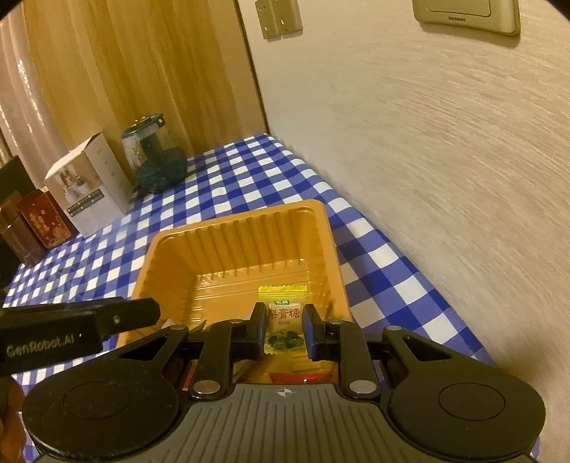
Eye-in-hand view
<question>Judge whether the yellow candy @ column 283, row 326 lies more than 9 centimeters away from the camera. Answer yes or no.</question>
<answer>yes</answer>
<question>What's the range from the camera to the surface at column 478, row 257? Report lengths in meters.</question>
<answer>Around 0.177 meters.</answer>
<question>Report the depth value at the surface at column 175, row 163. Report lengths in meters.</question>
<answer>Close to 0.521 meters.</answer>
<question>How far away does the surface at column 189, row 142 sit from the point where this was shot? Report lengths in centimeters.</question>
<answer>Estimated at 60.7 centimeters.</answer>
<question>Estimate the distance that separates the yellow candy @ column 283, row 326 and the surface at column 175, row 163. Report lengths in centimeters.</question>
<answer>approx 49.9 centimeters</answer>
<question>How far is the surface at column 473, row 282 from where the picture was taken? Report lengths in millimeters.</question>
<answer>Maybe 193 millimeters.</answer>
